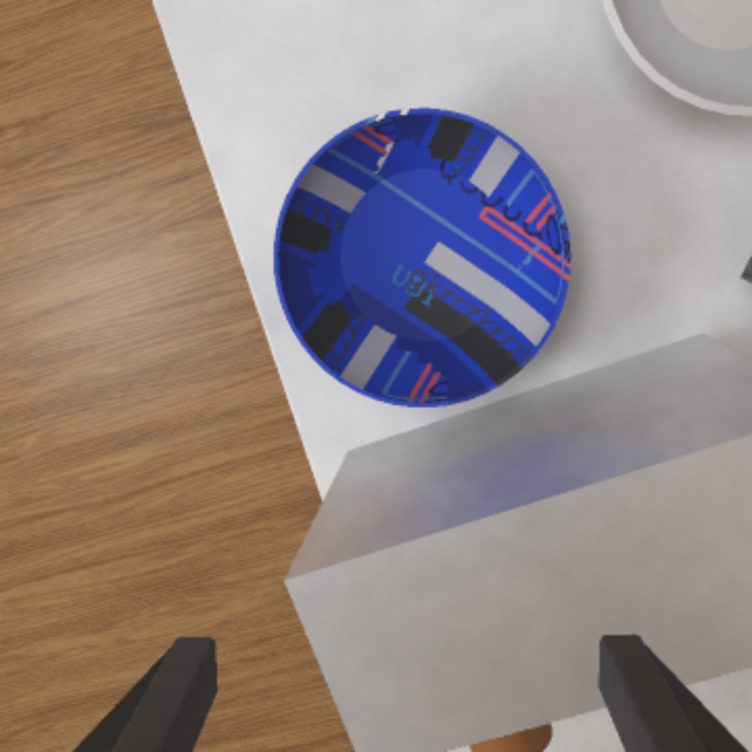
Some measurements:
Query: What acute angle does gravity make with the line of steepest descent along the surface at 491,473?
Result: 0°
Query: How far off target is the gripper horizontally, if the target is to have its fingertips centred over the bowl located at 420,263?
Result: 0.060 metres
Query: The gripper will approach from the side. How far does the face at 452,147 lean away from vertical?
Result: 38°
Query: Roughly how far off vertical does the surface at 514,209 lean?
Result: 42°
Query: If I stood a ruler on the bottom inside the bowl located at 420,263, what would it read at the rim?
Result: 0.028 metres
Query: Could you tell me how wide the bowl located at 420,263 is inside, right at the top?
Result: 0.103 metres
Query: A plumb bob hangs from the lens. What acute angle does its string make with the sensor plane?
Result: 76°
